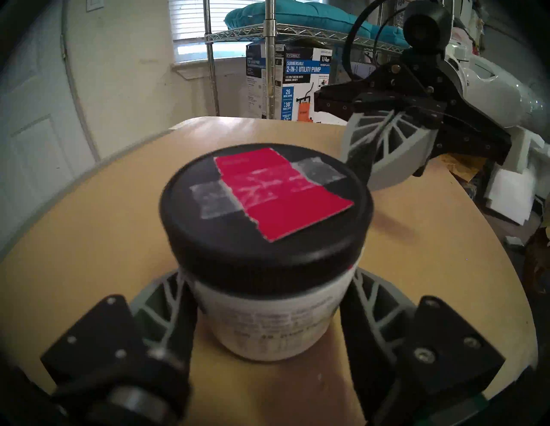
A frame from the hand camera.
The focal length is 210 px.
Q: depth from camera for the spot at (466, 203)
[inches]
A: Approximately 8 in.
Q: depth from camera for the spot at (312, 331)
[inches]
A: Approximately 3 in.
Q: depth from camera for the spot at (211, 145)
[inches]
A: Approximately 12 in.
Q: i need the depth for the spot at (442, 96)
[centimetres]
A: Approximately 12 cm.
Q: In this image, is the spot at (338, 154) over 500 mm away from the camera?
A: No.
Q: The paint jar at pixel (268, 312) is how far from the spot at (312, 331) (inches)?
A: Approximately 1 in.
